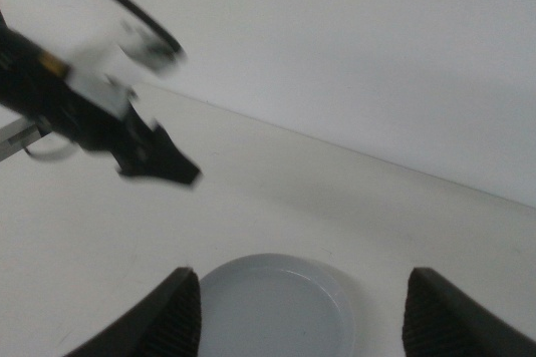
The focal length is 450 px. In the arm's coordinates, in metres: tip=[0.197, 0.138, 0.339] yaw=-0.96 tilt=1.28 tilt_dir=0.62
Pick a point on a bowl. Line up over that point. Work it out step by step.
Bowl: at (279, 307)
Spot straight below the gripper: below the picture
Error right in the picture ~ -0.024 m
Error up in the picture ~ 0.244 m
Picture right, in the arm's axes = (cos(yaw), sin(yaw)) = (cos(-0.96), sin(-0.96)) = (0.574, -0.819)
Picture up, in the arm's axes = (-sin(yaw), cos(yaw)) = (0.819, 0.574)
Move = error right * picture right + error up * picture up = -0.024 * (0.574, -0.819) + 0.244 * (0.819, 0.574) = (0.186, 0.160) m
Target = tip + move = (0.197, 0.138) + (0.186, 0.160) = (0.383, 0.298) m
Length of the move = sqrt(0.186**2 + 0.160**2) = 0.245 m
Lined up already (within 0.02 m)? 0.245 >= 0.02, so no
